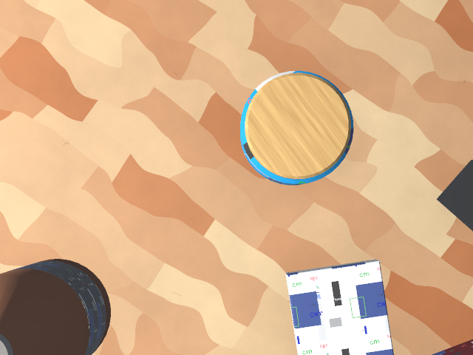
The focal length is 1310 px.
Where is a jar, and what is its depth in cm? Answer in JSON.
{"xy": [295, 128], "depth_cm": 95.6}
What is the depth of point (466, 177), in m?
1.026
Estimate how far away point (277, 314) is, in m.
1.062
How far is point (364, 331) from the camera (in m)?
1.032
